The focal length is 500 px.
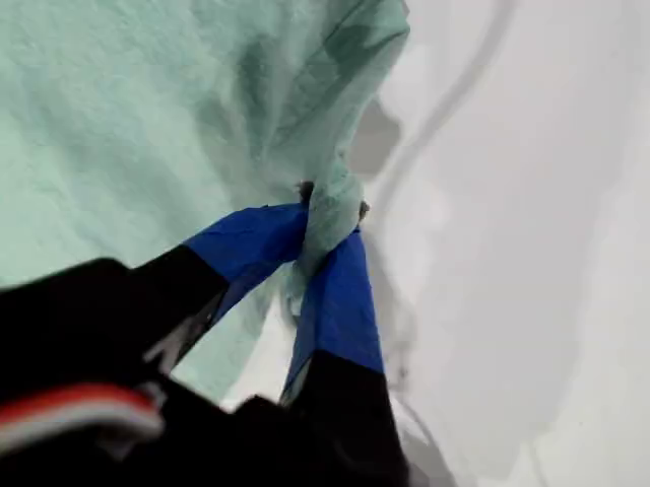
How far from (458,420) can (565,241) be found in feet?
0.427

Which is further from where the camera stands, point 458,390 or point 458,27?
point 458,390

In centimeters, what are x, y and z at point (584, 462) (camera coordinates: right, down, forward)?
(15.0, 12.5, 28.8)

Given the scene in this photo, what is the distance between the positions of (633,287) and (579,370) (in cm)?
5.6

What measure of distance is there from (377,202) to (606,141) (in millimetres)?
97

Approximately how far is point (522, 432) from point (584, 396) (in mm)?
43

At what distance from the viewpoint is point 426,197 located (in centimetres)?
23.1

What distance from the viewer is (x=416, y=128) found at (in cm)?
21.6

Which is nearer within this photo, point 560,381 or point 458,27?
point 458,27

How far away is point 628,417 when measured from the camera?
0.269 m

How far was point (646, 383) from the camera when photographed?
0.256m

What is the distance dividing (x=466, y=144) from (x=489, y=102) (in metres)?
0.019

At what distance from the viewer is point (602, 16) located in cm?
18.1

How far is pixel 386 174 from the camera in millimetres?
230

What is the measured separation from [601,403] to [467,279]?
10.3 cm

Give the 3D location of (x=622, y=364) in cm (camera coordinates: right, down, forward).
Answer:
(15.1, 6.1, 25.4)

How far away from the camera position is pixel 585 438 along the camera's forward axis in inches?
11.09

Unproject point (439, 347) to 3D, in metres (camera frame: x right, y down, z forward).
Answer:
(0.065, 0.057, 0.275)

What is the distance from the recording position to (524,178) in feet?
0.714

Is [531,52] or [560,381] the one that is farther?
[560,381]

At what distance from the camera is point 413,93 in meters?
0.209
